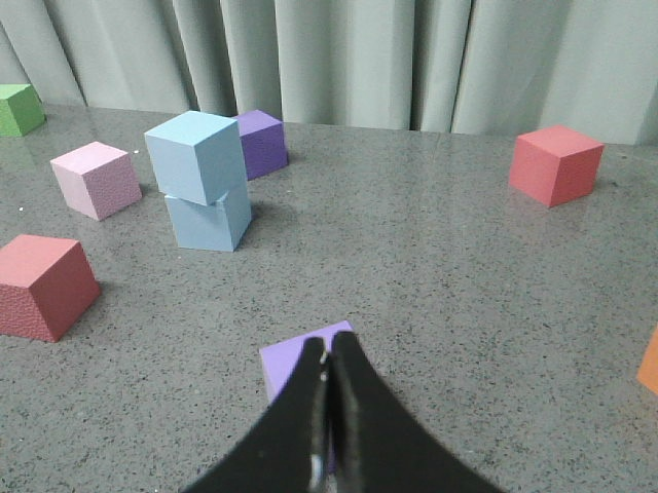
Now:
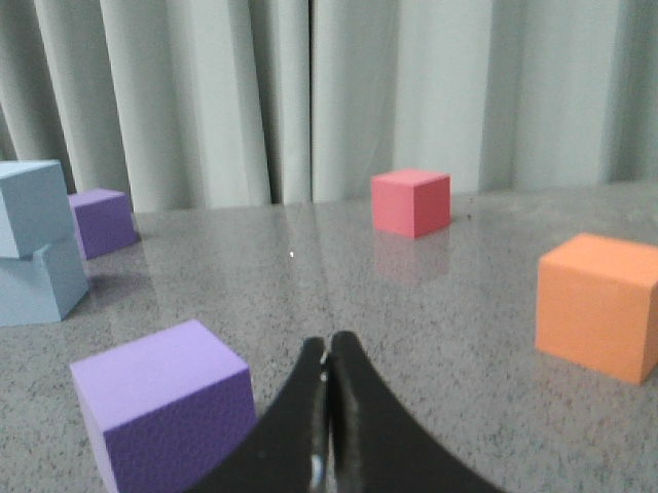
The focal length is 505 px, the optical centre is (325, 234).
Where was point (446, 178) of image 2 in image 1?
[598, 147]
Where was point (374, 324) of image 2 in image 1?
[491, 314]
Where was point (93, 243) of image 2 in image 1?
[253, 167]
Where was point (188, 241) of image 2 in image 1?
[331, 172]
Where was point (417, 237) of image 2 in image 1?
[552, 207]
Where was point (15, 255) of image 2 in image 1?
[204, 204]
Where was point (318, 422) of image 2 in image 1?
on the gripper
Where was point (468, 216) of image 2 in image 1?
[614, 184]
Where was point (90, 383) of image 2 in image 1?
[276, 375]
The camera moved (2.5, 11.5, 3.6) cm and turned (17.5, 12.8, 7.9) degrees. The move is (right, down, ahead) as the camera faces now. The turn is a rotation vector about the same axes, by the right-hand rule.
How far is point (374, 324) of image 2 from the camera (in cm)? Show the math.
Match in image 1: (491, 314)
Lens distortion: small
With the camera's turn undone = (491, 314) rotated by (-17.5, -12.8, -7.9) degrees = (402, 459)
Disparity in y = 459 - 324 = 135 px
Pixels from centre = 459 - 234 = 225 px
Depth = (focal length * move down - pixels from centre * move ahead) / disparity = (505 * 11.5 - 225 * 3.6) / 135 = (5807.5 - 810) / 135 = 4997.5 / 135 = 37.0 cm
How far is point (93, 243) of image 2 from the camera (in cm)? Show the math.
Match in image 1: (253, 167)
Lens distortion: small
With the camera's turn undone = (253, 167) rotated by (-17.5, -12.8, -7.9) degrees = (132, 343)
Disparity in y = 343 - 243 = 100 px
Pixels from centre = 343 - 234 = 109 px
Depth = (focal length * move down - pixels from centre * move ahead) / disparity = (505 * 11.5 - 109 * 3.6) / 100 = (5807.5 - 392.4) / 100 = 5415.1 / 100 = 54.2 cm
